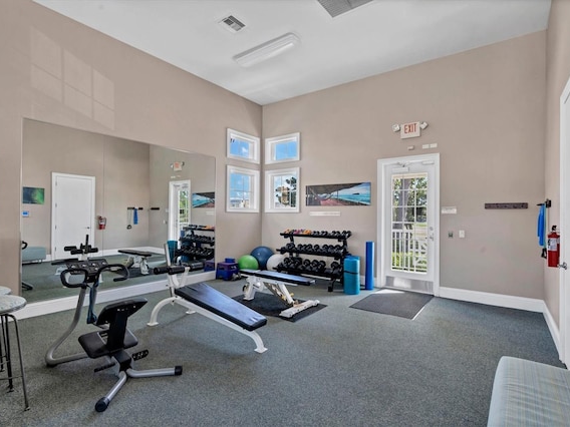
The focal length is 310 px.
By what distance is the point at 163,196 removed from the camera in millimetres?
5602

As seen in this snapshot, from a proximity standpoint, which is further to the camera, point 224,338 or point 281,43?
point 281,43

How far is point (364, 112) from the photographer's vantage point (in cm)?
585

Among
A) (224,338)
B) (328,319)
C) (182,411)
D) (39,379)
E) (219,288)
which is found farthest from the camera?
(219,288)

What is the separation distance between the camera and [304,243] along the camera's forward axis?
6541 millimetres

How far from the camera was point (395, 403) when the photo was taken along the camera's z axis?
2.19m

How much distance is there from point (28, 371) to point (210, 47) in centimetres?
470

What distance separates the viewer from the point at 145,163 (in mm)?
5260

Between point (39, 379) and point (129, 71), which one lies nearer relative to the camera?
point (39, 379)

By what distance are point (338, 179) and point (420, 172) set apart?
157cm

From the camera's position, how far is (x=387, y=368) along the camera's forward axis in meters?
2.69

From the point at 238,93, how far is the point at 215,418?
6.16 m

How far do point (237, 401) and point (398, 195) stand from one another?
4.43 meters

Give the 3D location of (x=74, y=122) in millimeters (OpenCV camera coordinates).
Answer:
(-2956, -1281, 4402)

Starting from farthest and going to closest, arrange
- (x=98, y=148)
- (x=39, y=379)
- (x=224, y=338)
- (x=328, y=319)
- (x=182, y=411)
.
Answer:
(x=98, y=148) > (x=328, y=319) > (x=224, y=338) > (x=39, y=379) > (x=182, y=411)

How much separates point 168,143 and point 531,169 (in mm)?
5750

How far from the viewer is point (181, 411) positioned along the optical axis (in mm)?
2123

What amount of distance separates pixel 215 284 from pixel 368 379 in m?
3.93

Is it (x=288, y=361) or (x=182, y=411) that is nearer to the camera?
(x=182, y=411)

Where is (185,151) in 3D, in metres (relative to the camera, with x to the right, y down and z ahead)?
(-1.86, -1.15, 5.78)

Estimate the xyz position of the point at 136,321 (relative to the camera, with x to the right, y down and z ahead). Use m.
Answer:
(-1.83, 1.34, 3.86)

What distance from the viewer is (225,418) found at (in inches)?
80.6

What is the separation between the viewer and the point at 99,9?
13.4 feet
